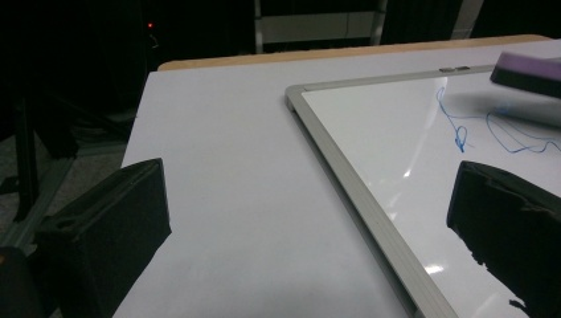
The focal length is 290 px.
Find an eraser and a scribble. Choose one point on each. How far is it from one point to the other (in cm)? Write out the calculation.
Eraser: pixel (529, 70), depth ≈ 25.2 cm
Scribble: pixel (462, 133), depth ≈ 27.1 cm
Difference across the image ≈ 7.2 cm
Depth difference = 27.1 - 25.2 = 1.9 cm
Total distance = √(difference across the image² + depth difference²) = √(7.2² + 1.9²) = 7.4 cm
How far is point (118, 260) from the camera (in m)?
0.066
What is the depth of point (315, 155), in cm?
25.8
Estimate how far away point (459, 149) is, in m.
0.251
